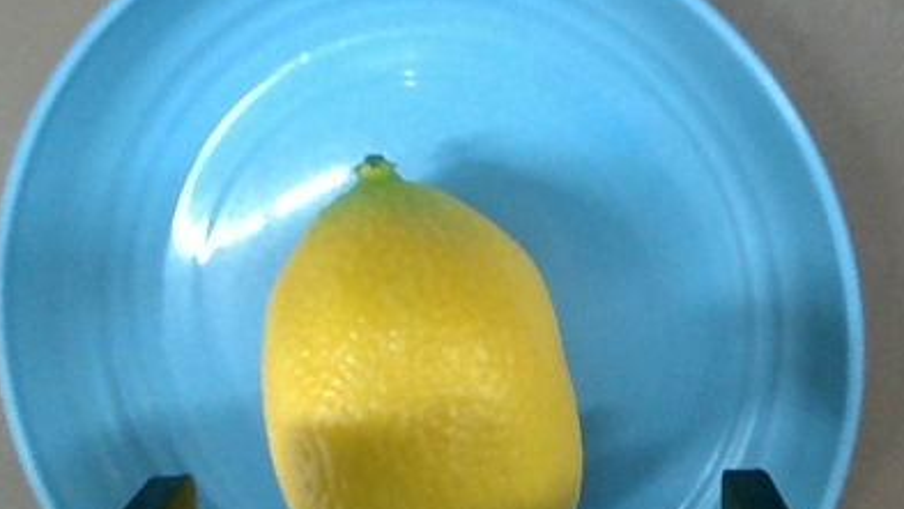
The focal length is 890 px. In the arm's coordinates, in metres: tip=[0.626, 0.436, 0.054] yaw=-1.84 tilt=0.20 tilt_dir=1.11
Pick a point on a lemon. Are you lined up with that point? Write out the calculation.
Lemon: at (424, 397)
Going straight down, the gripper lands at: (462, 484)
Error right in the image: about -0.004 m
Error up in the image: about 0.021 m
Image right, in the arm's axes = (cos(yaw), sin(yaw)) = (cos(-1.84), sin(-1.84)) = (-0.266, -0.964)
Image up, in the arm's axes = (-sin(yaw), cos(yaw)) = (0.964, -0.266)
Move = error right * image right + error up * image up = -0.004 * (-0.266, -0.964) + 0.021 * (0.964, -0.266) = (0.021, -0.002) m
New position = tip + move = (0.626, 0.436) + (0.021, -0.002) = (0.647, 0.434) m
Distance to move = sqrt(0.021^2 + (-0.002)^2) = 0.021 m
Lined up (within 0.02 m)? 0.021 >= 0.02, so no
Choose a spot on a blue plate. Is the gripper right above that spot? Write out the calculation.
Blue plate: at (700, 180)
Going straight down, the gripper lands at: (462, 484)
Error right in the image: about 0.043 m
Error up in the image: about 0.052 m
Image right, in the arm's axes = (cos(yaw), sin(yaw)) = (cos(-1.84), sin(-1.84)) = (-0.266, -0.964)
Image up, in the arm's axes = (-sin(yaw), cos(yaw)) = (0.964, -0.266)
Move = error right * image right + error up * image up = 0.043 * (-0.266, -0.964) + 0.052 * (0.964, -0.266) = (0.039, -0.055) m
New position = tip + move = (0.626, 0.436) + (0.039, -0.055) = (0.665, 0.381) m
Distance to move = sqrt(0.039^2 + (-0.055)^2) = 0.067 m
Lined up (within 0.02 m)? 0.067 >= 0.02, so no
